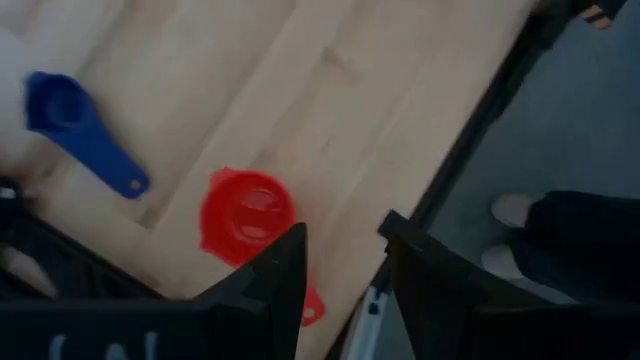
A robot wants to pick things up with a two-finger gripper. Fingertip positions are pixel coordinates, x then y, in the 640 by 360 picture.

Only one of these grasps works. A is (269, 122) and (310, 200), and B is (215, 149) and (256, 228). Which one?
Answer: B

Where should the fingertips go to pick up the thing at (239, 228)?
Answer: [[233, 162], [256, 261]]

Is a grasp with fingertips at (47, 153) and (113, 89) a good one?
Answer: Yes

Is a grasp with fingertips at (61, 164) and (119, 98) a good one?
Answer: Yes

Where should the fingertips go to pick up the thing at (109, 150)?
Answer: [[68, 161], [116, 103]]

